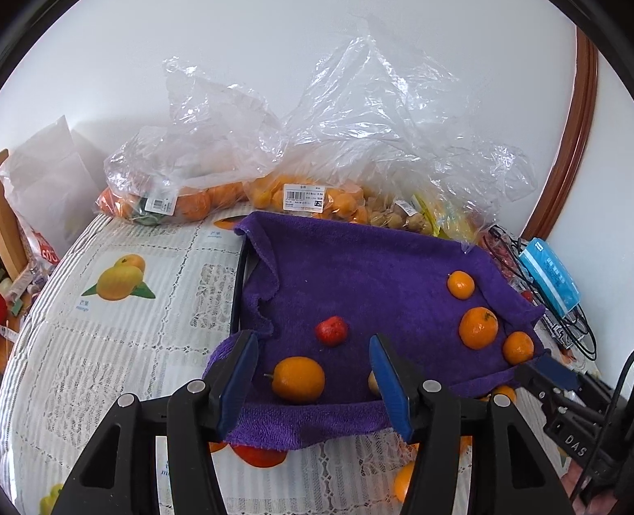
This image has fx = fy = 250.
The small red fruit near <331, 331> or the kumquat near <298, 379>: which one is nearer the camera? Answer in JSON.
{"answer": "kumquat"}
Which one is closer to the lens, pixel <172, 167> or pixel <391, 371>, in this image? Answer in JSON.
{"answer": "pixel <391, 371>"}
I need to know which of pixel <291, 231> and pixel <247, 173> is farther from the camera. Answer in JSON.
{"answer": "pixel <291, 231>"}
If I drew a straight line from the kumquat near <298, 379> to the purple towel near <359, 272>, how long would it be? Answer in centimeters. A rough figure will do. Answer in JSON.
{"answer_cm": 16}
From where this photo was taken, how far away is pixel <131, 358>? Answer in centimeters. A rough figure will do. Answer in JSON.
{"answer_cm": 14}
camera to the purple towel near <359, 272> distance pls
Answer in centimeters. A rough figure will do. Answer in JSON.
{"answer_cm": 27}
